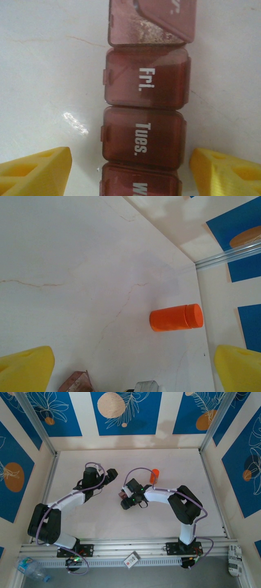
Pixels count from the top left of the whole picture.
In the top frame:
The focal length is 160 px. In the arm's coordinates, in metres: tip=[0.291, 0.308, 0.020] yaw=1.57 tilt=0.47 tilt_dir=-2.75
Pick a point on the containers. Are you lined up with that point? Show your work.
Containers: at (145, 106)
Spot straight below the gripper: (131, 155)
Error right in the picture ≈ 0.009 m
Error up in the picture ≈ 0.030 m
Picture right, in the arm's axes = (cos(yaw), sin(yaw)) = (cos(1.57), sin(1.57)) = (0.001, 1.000)
Picture up, in the arm's axes = (-sin(yaw), cos(yaw)) = (-1.000, 0.001)
Move = error right × picture right + error up × picture up = 0.009 × (0.001, 1.000) + 0.030 × (-1.000, 0.001) = (-0.030, 0.009) m
New position = tip + move = (0.291, 0.308) + (-0.030, 0.009) = (0.261, 0.317) m
Length of the move = √((-0.030)² + 0.009²) = 0.031 m
Lined up (within 0.02 m)? 0.031 ≥ 0.02, so no
